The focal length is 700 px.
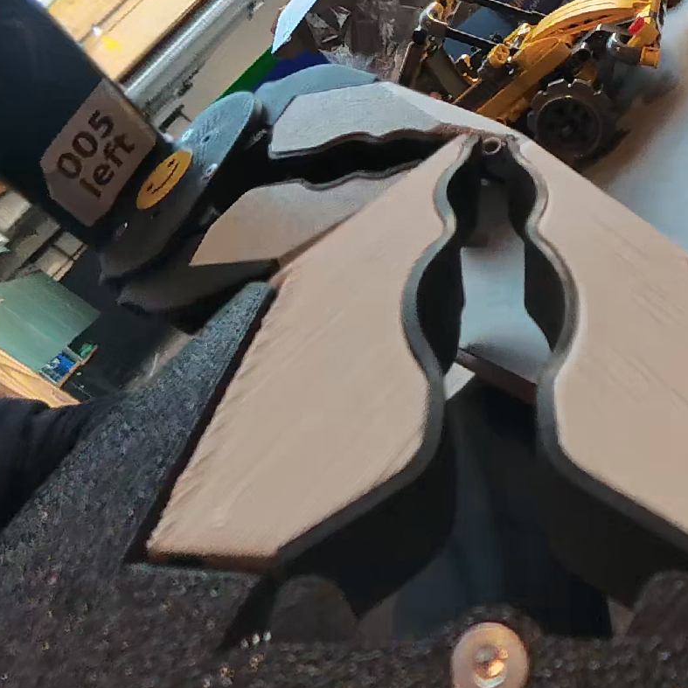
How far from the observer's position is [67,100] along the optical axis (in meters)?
0.23

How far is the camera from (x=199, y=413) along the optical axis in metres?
0.08

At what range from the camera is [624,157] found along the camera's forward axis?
27.1 centimetres

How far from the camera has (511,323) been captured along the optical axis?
10.40 inches

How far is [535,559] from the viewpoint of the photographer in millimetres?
183

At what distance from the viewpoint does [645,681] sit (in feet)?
0.17

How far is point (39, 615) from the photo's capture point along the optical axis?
0.07m

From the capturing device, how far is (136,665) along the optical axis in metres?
0.07

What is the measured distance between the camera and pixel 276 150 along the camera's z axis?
20.9cm
